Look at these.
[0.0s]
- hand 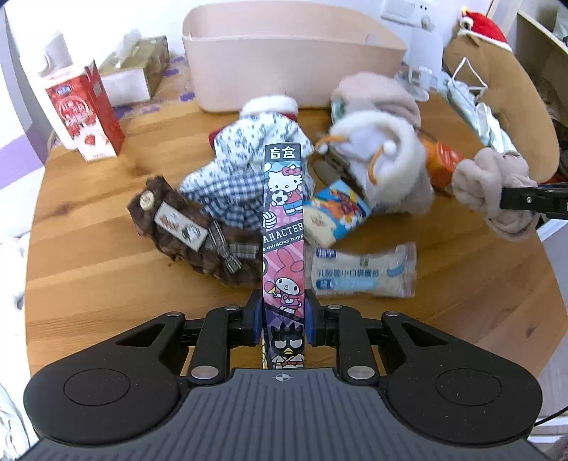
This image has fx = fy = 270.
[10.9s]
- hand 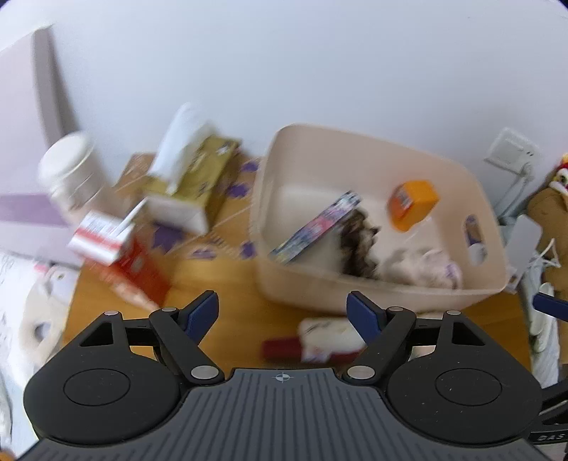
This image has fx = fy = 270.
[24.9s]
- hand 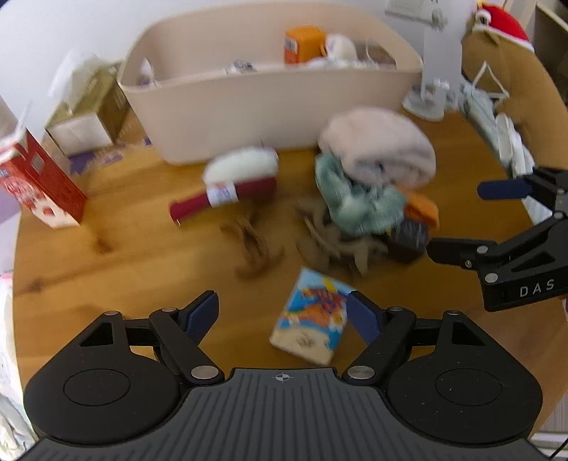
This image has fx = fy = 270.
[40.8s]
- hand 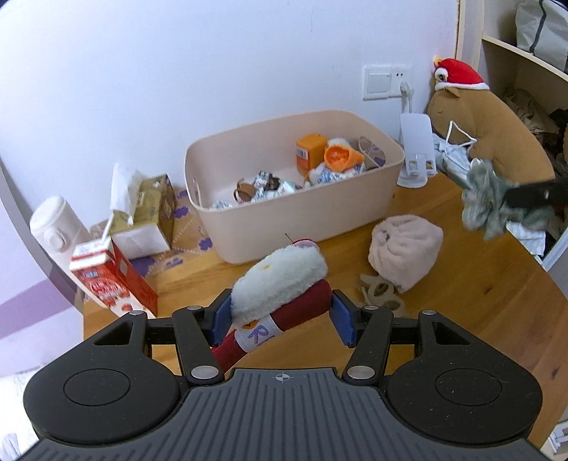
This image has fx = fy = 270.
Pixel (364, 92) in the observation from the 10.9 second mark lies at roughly thirty-two centimetres from the camera.
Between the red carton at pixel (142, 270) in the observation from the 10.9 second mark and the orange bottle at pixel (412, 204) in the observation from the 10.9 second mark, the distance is thirty-two centimetres.
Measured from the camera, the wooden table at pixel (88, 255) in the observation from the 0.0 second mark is twenty-one centimetres away.
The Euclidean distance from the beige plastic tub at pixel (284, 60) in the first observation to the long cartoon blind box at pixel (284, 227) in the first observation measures twenty-three centimetres.
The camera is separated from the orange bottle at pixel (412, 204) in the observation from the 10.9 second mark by thirty-one centimetres.
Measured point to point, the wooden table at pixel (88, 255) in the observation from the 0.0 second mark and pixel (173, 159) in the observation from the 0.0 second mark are fifteen centimetres apart.
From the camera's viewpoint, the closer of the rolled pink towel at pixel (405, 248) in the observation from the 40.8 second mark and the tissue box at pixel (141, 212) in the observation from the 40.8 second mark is the rolled pink towel.
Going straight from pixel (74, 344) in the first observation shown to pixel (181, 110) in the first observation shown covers thirty-two centimetres.
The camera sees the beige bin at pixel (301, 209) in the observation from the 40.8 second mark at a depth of thirty-one centimetres.
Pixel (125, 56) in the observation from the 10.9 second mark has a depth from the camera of twenty-five centimetres.
